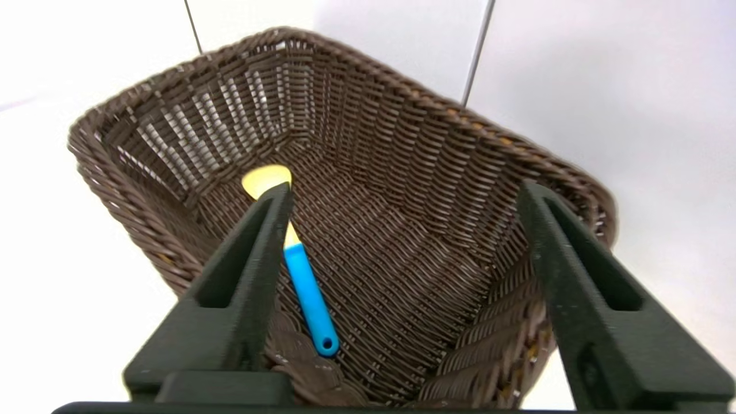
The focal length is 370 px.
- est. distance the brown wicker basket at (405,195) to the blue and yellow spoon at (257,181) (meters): 0.124
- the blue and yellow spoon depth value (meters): 0.312
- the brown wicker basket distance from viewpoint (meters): 0.298
